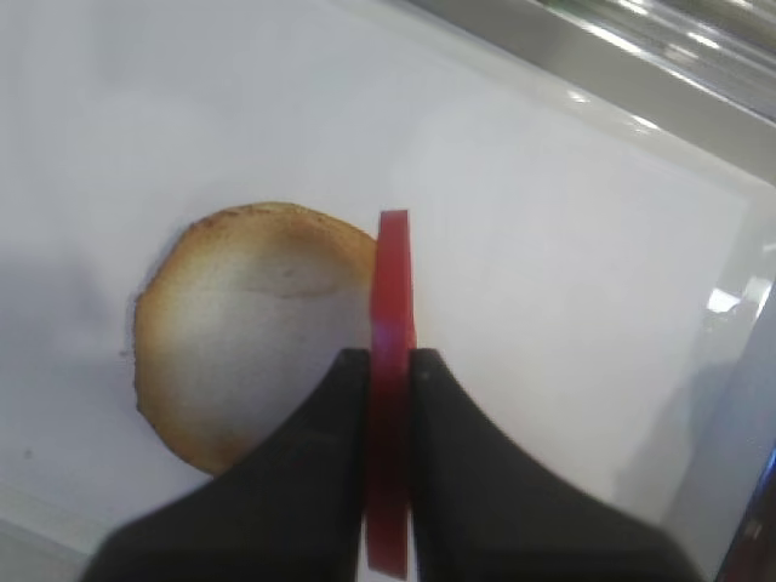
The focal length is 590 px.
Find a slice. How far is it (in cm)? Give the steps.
Location: (257, 297)
Edges: (139, 410), (349, 224)
Apparent size = √((349 − 139)² + (410 − 224)²) = 281 px
Actual size ≈ 9.2 cm
Depth = focal length × actual size / apparent size = 590 × 9.2 / 281 = 19.3 cm
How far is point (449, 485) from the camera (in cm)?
6.9
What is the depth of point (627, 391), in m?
0.226
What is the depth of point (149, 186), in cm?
21.1
